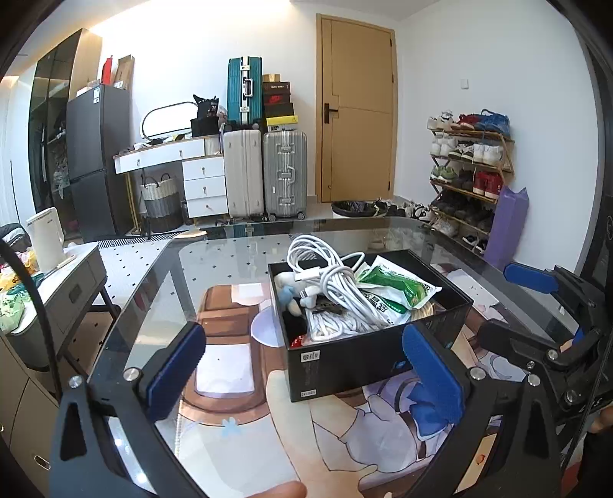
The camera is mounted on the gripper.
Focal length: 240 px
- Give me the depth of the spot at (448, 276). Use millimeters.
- 355 mm
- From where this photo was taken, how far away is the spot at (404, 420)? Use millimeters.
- 148 mm
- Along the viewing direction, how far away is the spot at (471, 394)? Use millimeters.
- 50 mm
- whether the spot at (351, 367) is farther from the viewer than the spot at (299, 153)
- no
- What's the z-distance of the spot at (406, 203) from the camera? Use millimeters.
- 2013 mm
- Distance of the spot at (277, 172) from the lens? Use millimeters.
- 1751 mm
